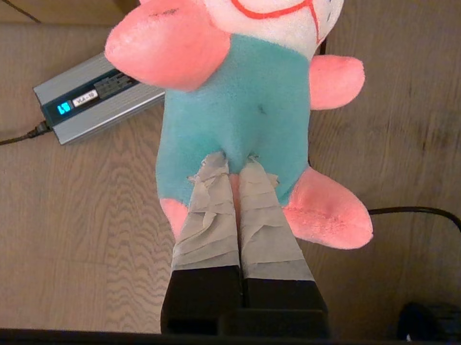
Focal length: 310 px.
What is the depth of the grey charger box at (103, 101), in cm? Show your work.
True size ≈ 10.9 cm
Endpoints: (84, 62), (114, 124)
Size in the image = sqrt((114 - 84)^2 + (124 - 62)^2) = 69 px
Distance = focal length * true size / size in the image = 310 * 10.9 / 69 = 49.0 cm
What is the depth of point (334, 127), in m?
0.540
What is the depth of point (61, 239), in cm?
60.0
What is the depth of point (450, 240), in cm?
55.4
